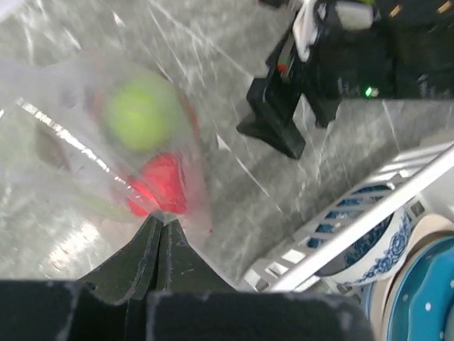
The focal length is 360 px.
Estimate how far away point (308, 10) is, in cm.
24.7
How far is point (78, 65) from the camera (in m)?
0.429
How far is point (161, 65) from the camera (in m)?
0.436
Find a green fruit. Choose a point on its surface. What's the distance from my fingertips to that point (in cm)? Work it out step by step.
Where the fingertips would meet: pixel (164, 222), depth ≈ 14.9 cm
Green fruit: pixel (142, 115), depth ≈ 40.9 cm
Forward = object depth - fingertip depth = 40.9 - 14.9 = 26.0 cm
Right of the fingertips ≈ -3.6 cm
Down from the fingertips ≈ -9.1 cm
Distance = sqrt(forward^2 + right^2 + down^2) = sqrt(26.0^2 + (-3.6)^2 + (-9.1)^2) = 27.8 cm
